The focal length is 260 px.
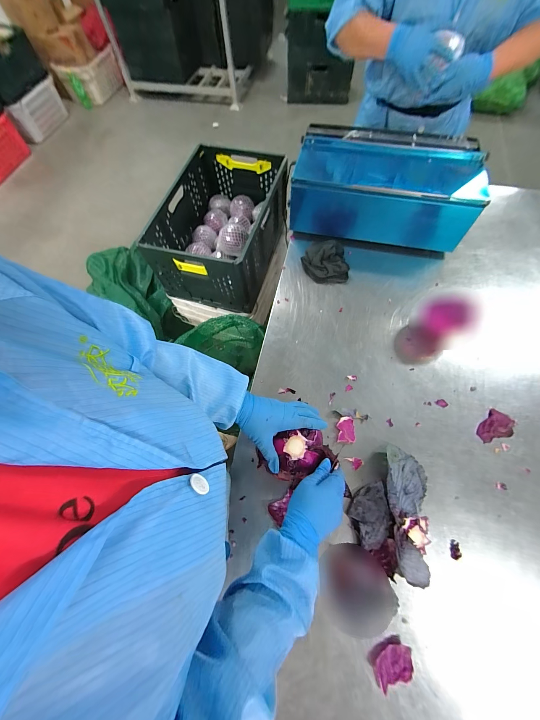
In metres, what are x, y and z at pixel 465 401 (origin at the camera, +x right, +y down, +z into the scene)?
(0.461, 0.098, 0.621)

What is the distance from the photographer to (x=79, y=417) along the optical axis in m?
0.184

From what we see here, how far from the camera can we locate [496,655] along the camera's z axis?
453mm

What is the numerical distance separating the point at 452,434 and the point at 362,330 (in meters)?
0.319

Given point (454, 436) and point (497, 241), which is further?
point (497, 241)

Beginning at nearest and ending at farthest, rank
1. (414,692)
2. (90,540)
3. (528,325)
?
(90,540) < (414,692) < (528,325)

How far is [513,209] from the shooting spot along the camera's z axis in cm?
89.6

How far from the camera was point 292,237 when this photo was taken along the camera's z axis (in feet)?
2.816

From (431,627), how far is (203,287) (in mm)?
1125

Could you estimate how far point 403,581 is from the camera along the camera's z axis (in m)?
0.495

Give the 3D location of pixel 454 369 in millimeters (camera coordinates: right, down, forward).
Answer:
(460, 23, 655)

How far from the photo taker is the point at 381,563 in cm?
49.6

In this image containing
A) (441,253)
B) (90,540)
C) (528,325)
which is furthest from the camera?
(441,253)

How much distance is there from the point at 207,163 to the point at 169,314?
2.399 feet

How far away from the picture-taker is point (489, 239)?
833mm

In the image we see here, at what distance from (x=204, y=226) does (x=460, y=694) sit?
156.1 cm

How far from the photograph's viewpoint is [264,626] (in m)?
0.296

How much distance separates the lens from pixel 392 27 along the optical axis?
2.508ft

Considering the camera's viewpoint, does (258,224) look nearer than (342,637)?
No

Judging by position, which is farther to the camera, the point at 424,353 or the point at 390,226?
the point at 390,226

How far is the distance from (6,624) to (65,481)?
0.223ft

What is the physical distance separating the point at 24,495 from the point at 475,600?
2.340 feet

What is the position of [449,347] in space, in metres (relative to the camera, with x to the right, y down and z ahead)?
(0.466, -0.033, 0.683)
